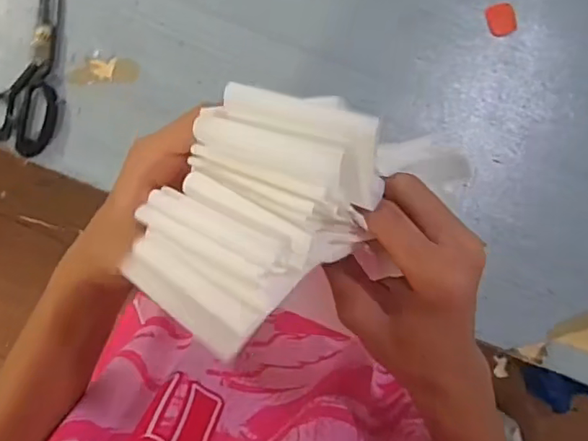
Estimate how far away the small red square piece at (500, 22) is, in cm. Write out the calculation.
Endpoints: (500, 2), (500, 37)
True size ≈ 4.7 cm
Size in the image = 37 − 2 = 35 px
Focal length ≈ 550 px
Distance from the camera = focal length × true size / size in the image = 550 × 4.7 / 35 = 73.9 cm
